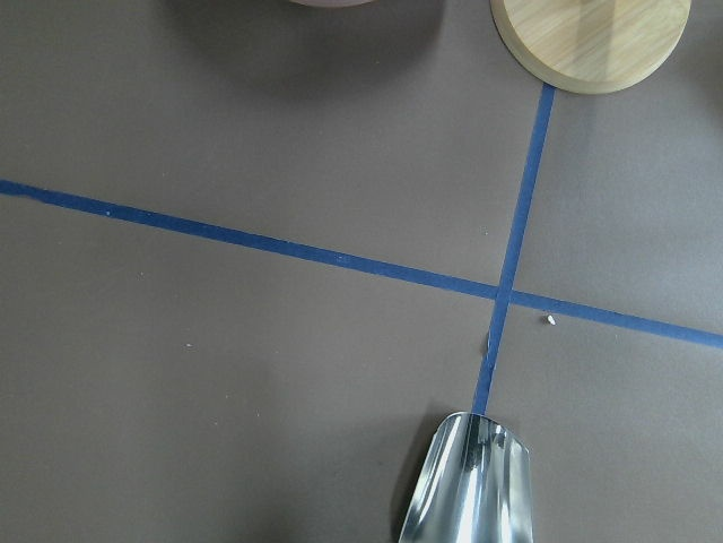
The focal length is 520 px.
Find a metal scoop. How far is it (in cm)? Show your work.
Position in the image: (470, 498)
Edges: (419, 477), (529, 477)
Apparent size = 529 − 419 = 110 px
Real size ≈ 7.9 cm
Distance from the camera = focal length × real size ÷ apparent size = 520 × 7.9 ÷ 110 = 37.3 cm
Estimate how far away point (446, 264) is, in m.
0.381
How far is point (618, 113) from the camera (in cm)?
39.1
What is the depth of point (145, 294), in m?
0.366
